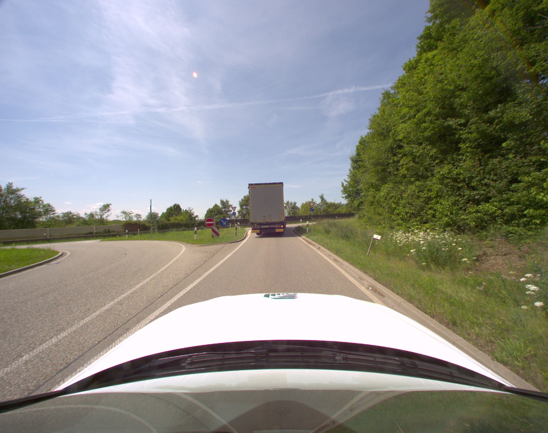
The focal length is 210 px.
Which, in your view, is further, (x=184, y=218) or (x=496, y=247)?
(x=184, y=218)

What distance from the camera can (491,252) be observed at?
582 cm

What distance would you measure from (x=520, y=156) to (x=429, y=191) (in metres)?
3.55

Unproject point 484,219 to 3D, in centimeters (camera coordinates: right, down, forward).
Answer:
(681, 15, 677)

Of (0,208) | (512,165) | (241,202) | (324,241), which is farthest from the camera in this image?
(241,202)

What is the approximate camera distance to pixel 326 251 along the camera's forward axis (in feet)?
26.6

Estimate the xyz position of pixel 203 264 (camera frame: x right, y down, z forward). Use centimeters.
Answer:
(-240, 157, 663)

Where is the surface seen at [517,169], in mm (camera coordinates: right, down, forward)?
(6877, -1291, 5875)

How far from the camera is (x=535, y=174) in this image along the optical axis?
528cm

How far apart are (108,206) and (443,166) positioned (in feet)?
163

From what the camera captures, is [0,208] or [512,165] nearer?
[512,165]

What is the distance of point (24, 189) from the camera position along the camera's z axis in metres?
34.7

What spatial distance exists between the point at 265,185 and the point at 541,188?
1243 cm

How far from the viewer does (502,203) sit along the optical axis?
6.20 m

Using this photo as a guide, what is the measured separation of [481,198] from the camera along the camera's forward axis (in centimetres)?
715

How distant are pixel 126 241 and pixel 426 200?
25.0 metres

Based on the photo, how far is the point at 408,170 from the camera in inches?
448

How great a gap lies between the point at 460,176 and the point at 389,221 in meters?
8.34

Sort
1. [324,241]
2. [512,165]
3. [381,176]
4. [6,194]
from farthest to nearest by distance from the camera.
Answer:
[6,194], [381,176], [324,241], [512,165]

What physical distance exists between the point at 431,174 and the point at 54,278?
46.8 ft

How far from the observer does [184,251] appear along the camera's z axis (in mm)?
10021

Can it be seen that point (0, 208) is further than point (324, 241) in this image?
Yes

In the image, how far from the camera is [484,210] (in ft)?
21.8
